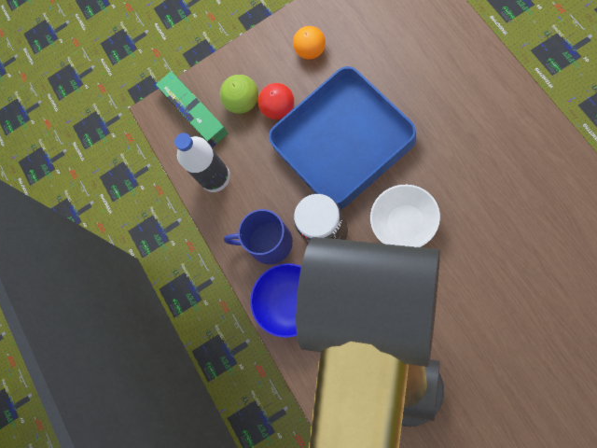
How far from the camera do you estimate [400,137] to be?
138.7cm

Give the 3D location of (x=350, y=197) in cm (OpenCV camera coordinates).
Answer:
(9.7, -5.0, 135.1)

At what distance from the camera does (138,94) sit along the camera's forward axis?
237.0 centimetres

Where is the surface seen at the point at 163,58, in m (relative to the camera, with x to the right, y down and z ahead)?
(-0.450, -0.553, 2.390)

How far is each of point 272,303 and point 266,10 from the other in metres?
1.330

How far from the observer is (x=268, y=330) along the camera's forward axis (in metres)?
1.287

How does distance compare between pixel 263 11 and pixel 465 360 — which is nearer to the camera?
pixel 465 360

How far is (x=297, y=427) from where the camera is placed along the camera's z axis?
197.8 cm

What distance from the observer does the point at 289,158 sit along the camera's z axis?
1.419 m

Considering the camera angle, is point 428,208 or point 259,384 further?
point 259,384

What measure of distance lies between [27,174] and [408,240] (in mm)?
1530

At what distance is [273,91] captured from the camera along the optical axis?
139.5 centimetres

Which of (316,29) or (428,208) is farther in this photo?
(316,29)

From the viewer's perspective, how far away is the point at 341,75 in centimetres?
142.9

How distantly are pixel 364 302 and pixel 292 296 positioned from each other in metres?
0.807

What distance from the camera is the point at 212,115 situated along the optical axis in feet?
4.728

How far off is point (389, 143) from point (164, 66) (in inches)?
48.28
